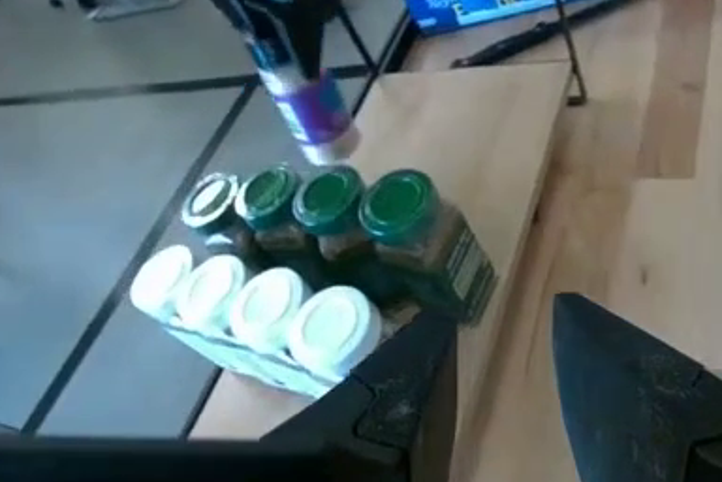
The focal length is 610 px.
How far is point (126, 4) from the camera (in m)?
3.568
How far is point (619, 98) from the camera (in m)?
0.525
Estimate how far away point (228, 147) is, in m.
2.210
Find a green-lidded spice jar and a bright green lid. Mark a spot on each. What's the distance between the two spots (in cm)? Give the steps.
Green-lidded spice jar: pixel (425, 240), depth ≈ 33.0 cm
Bright green lid: pixel (329, 194), depth ≈ 35.2 cm
Offset in the image plane ≈ 6.1 cm
Depth offset = 35.2 - 33.0 = 2.2 cm
Total distance = sqrt(offset in the image plane^2 + depth offset^2) = sqrt(6.1^2 + 2.2^2) = 6.5 cm
